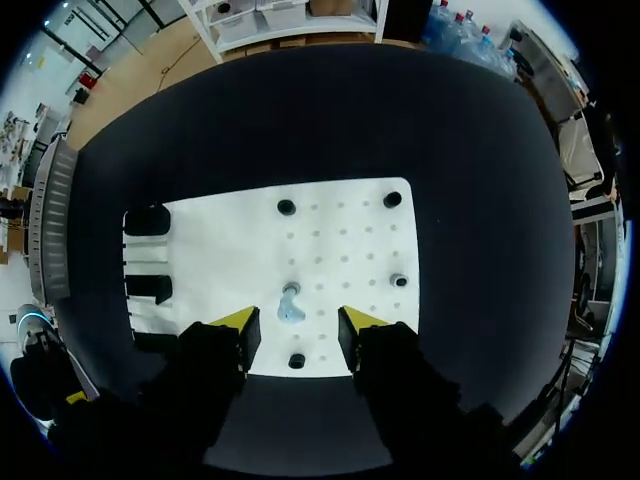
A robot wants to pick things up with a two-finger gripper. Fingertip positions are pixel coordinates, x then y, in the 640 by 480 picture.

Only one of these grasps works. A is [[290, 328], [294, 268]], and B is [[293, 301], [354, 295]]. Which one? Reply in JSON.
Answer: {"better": "A", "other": "finger_hits_object"}

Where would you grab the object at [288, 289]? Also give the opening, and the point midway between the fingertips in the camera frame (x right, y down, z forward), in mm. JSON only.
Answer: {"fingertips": [[269, 296], [323, 300]], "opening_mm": 39, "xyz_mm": [-8, 47, 146]}

